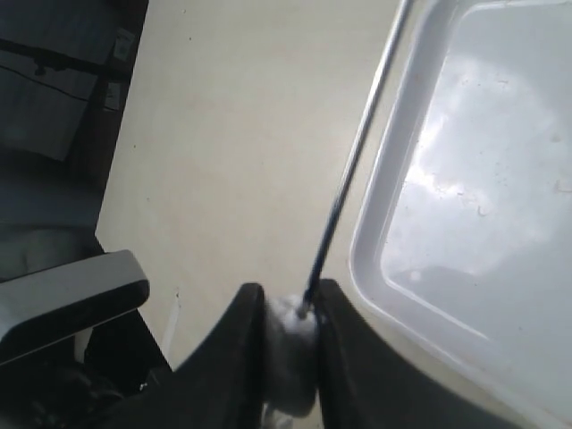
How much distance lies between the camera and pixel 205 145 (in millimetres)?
479

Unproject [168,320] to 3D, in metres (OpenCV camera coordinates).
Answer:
(-0.128, 0.137, 0.488)

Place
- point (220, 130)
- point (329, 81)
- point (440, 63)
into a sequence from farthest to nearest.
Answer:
1. point (220, 130)
2. point (329, 81)
3. point (440, 63)

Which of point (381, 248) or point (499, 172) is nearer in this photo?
point (499, 172)

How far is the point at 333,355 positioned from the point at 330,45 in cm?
28.6

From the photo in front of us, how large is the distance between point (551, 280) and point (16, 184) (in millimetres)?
1546

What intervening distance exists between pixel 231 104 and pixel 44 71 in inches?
49.74

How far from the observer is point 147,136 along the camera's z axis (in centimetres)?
63.5

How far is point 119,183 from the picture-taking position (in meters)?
0.713

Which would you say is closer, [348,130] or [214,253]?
[348,130]

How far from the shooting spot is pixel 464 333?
0.696 ft

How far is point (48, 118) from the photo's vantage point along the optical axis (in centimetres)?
151.8

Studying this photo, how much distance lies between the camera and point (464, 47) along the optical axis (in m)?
0.237

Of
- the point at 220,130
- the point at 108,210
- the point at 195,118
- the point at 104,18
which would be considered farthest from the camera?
the point at 104,18

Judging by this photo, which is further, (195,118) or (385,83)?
(195,118)

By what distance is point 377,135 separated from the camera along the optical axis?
0.279m

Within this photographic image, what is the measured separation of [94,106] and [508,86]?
62.35 inches

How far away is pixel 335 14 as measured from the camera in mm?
331

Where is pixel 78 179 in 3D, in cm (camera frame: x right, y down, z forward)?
(-72.2, -5.9, 154.8)

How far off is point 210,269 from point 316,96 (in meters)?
0.200

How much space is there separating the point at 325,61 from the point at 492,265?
0.195 meters

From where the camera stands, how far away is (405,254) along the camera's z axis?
247mm

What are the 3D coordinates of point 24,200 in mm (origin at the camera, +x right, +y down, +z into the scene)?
(-798, 14, 1362)
